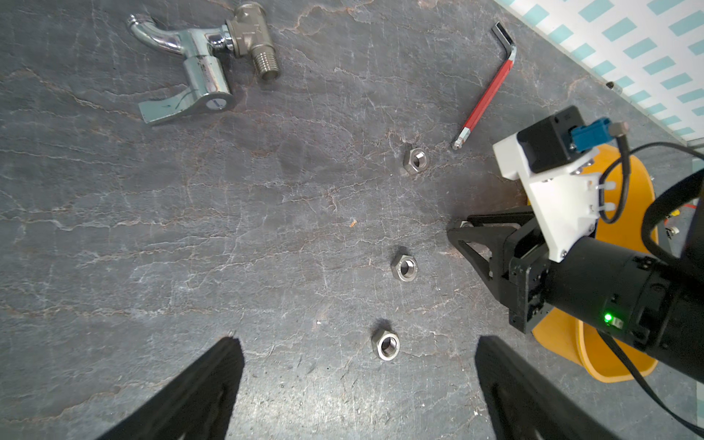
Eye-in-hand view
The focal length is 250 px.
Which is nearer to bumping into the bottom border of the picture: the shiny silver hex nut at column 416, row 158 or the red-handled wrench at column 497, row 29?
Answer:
the shiny silver hex nut
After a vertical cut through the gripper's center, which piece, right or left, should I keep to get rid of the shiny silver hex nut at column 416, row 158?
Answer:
left
